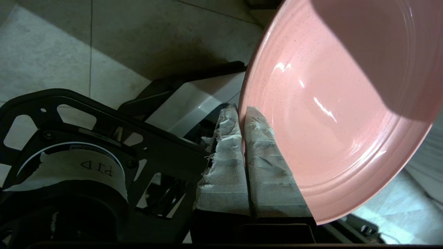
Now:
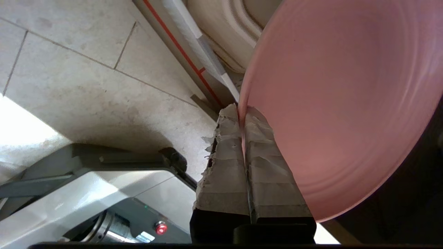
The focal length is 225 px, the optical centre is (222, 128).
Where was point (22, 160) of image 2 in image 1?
[119, 106]
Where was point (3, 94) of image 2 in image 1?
[90, 46]
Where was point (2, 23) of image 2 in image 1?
out of view
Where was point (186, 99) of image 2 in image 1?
[243, 17]
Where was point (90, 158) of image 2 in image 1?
[179, 75]
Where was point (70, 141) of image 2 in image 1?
[149, 81]
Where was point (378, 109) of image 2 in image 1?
out of view
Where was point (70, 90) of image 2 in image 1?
[140, 30]
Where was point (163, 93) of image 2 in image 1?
[220, 15]
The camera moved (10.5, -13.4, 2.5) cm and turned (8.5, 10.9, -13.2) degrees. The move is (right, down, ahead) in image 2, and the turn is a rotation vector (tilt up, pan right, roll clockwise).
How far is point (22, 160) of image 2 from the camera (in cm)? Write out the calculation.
Same point in image 1: (119, 106)
Lens distortion: small
Without the rotation = (119, 106) rotated by (-8.5, -10.9, 13.2) degrees = (69, 108)
Disparity in y = 108 - 160 = -52 px
Pixels from centre = 108 - 128 = -20 px
Depth = (focal length * move down - pixels from centre * move ahead) / disparity = (225 * (-13.4) - (-20) * 2.5) / (-52) = (-3015 - (-50)) / (-52) = -2965 / (-52) = 57.0 cm
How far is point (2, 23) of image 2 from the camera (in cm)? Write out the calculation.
Same point in image 1: out of view, so can't triangulate
Depth: about 45.4 cm
